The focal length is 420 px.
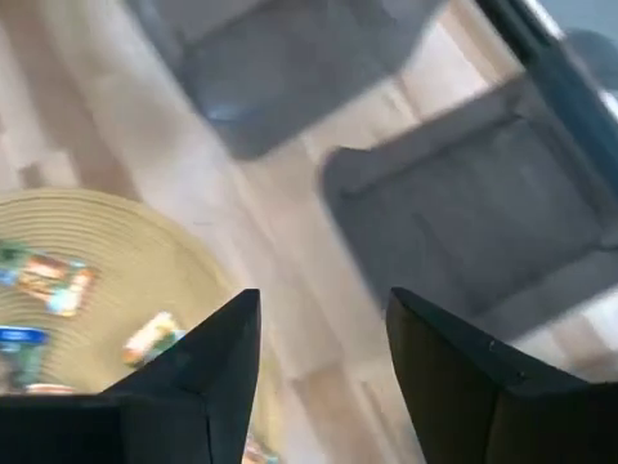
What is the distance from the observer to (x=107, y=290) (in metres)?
0.306

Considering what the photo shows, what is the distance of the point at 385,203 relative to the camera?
1.054 feet

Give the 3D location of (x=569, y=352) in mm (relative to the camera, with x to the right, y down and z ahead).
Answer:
(177, 82, 296)

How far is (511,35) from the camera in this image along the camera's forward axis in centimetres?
34.5

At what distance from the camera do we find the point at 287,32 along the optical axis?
0.354 meters

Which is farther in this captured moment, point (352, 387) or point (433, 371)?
point (352, 387)

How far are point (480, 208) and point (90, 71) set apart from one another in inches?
13.39

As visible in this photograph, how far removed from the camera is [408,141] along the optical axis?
332 mm

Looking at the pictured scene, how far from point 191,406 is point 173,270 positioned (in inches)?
10.69

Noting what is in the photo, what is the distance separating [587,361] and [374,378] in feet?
0.473

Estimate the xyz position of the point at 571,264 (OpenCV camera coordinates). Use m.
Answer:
(0.185, 0.023, 0.308)

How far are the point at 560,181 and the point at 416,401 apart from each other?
295 millimetres

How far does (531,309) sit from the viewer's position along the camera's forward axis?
30.2cm

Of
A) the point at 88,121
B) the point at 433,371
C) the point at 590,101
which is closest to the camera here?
the point at 433,371

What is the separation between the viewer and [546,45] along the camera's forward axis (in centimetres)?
33.4

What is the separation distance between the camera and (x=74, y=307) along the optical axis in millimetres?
301

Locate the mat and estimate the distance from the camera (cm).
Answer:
(59,245), 31.2 cm

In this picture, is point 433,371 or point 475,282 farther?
point 475,282
